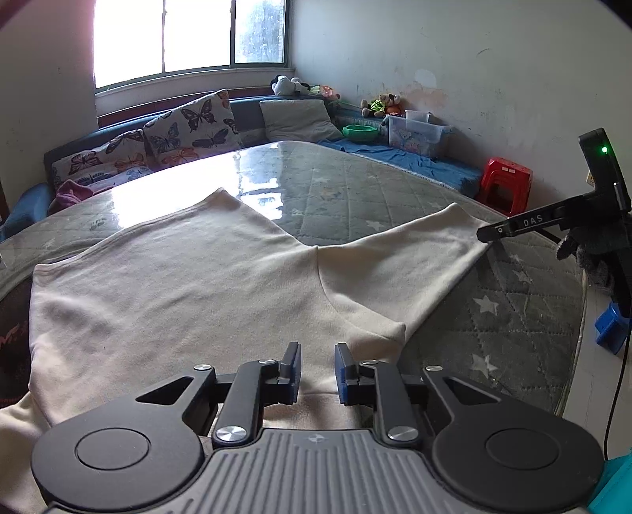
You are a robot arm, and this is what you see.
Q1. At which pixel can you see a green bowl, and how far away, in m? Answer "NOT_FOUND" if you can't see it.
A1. <360, 133>, 1.97m

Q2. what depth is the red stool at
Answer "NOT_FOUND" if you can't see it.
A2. 1.47m

